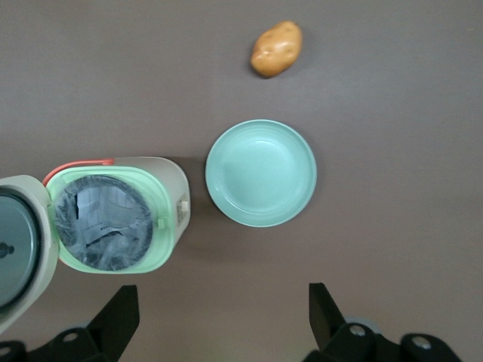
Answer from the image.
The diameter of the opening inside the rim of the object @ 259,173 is 7.4 inches.
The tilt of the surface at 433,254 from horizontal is 0 degrees.
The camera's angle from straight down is 12 degrees.
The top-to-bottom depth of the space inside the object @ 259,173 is 0.7 inches.
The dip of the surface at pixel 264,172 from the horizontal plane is 1 degree.
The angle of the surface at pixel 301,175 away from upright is 67 degrees.
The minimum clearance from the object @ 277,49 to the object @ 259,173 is 2.8 inches.
